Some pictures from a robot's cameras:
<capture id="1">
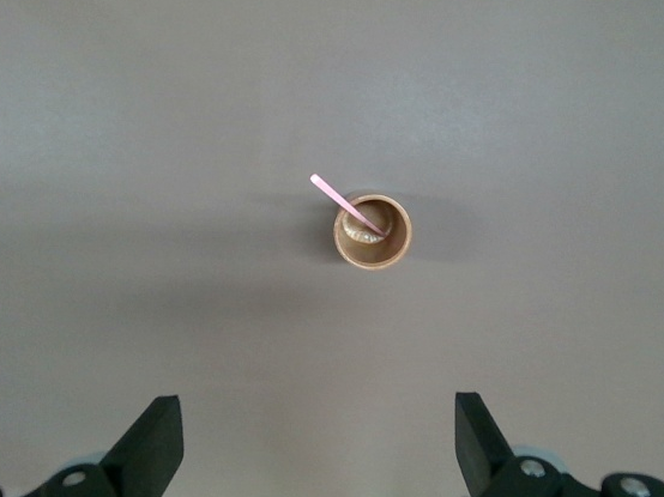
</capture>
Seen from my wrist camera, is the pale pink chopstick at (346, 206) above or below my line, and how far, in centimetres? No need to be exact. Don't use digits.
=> five centimetres up
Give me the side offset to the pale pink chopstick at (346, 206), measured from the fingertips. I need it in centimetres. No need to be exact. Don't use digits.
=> one centimetre right
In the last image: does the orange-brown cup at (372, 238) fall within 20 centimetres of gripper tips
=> no
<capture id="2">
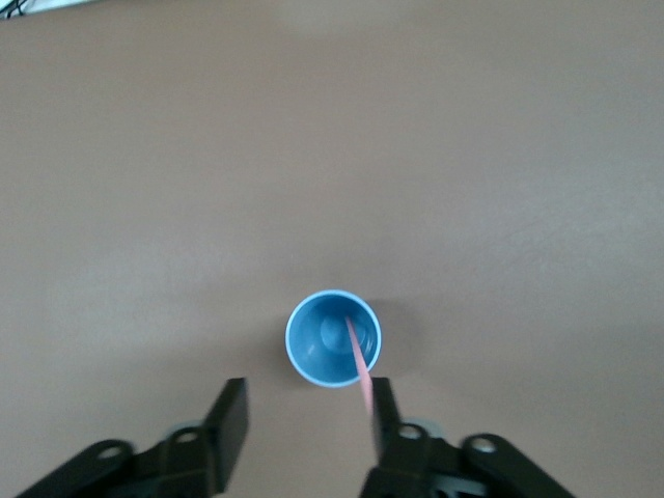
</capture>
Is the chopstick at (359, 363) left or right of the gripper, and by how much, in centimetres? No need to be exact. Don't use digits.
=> three centimetres right
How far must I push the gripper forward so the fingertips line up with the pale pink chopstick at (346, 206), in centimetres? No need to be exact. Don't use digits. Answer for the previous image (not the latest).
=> thirty-three centimetres
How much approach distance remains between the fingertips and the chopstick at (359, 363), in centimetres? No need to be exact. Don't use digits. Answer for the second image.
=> eighteen centimetres
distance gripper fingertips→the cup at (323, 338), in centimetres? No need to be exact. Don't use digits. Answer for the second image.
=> twenty-six centimetres
